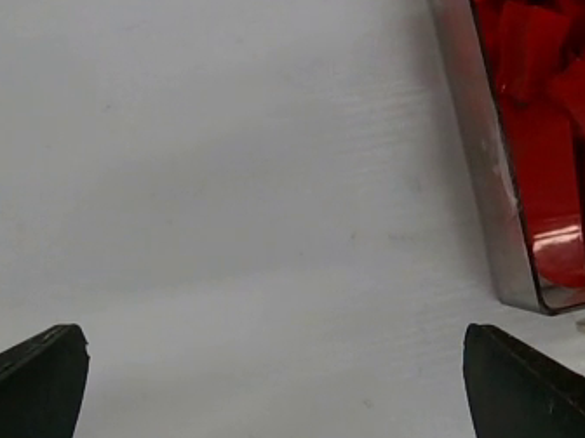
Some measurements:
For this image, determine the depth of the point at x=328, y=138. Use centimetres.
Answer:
I'd say 28.4 cm.
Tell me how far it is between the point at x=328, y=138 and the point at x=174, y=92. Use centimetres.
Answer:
6.7 cm
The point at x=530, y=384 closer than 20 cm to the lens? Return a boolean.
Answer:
true
